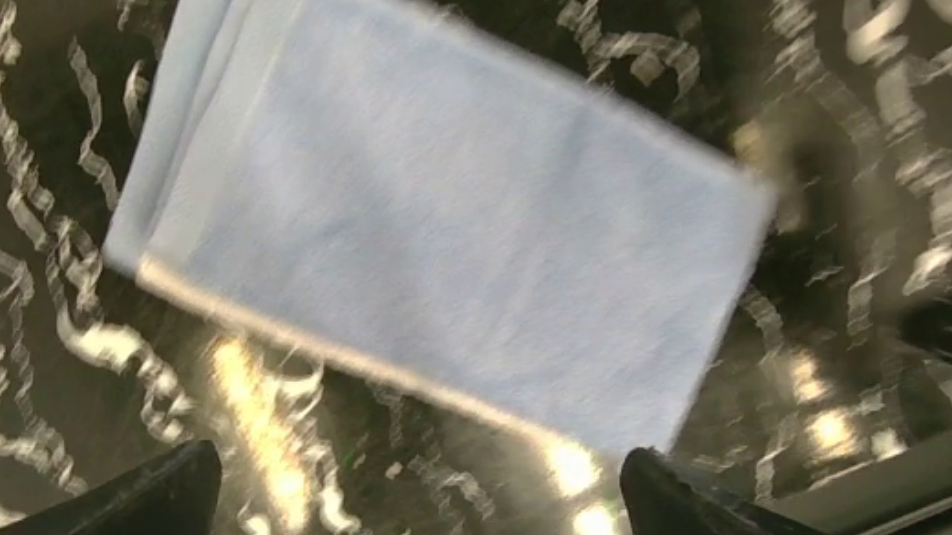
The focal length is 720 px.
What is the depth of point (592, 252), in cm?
28.1
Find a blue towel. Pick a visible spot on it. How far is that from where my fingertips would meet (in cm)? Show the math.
Where the fingertips would meet: at (421, 466), depth ≈ 14.9 cm
Blue towel: at (368, 185), depth ≈ 28.1 cm
Forward = object depth - fingertip depth = 28.1 - 14.9 = 13.2 cm
Right of the fingertips ≈ -2.3 cm
Down from the fingertips ≈ -9.4 cm
Straight-line distance = √(forward² + right² + down²) = √(13.2² + (-2.3)² + (-9.4)²) = 16.4 cm
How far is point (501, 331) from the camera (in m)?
0.283
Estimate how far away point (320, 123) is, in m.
0.278
